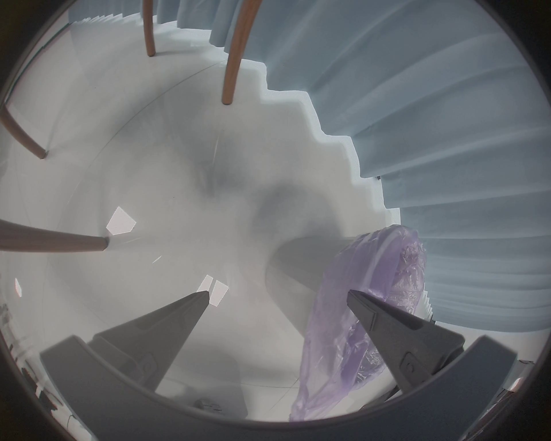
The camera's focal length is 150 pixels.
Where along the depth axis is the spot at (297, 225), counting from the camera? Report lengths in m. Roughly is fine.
0.36
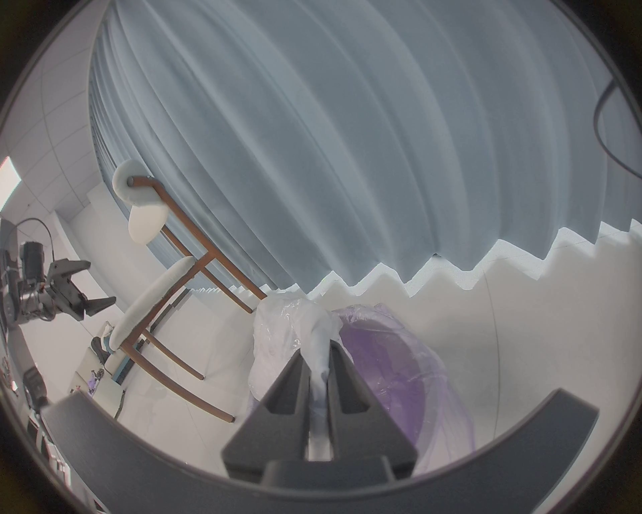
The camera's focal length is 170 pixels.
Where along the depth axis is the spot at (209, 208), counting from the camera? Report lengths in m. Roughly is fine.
0.60
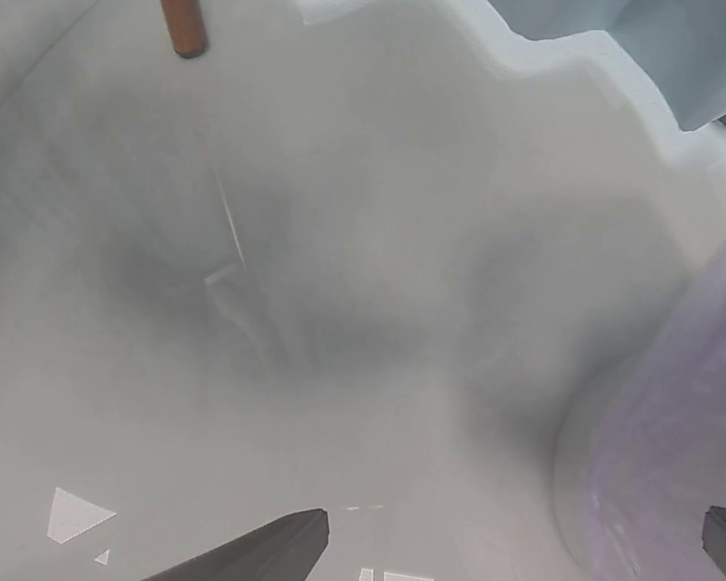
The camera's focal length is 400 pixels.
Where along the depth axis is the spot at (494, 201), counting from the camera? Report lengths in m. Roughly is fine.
0.28
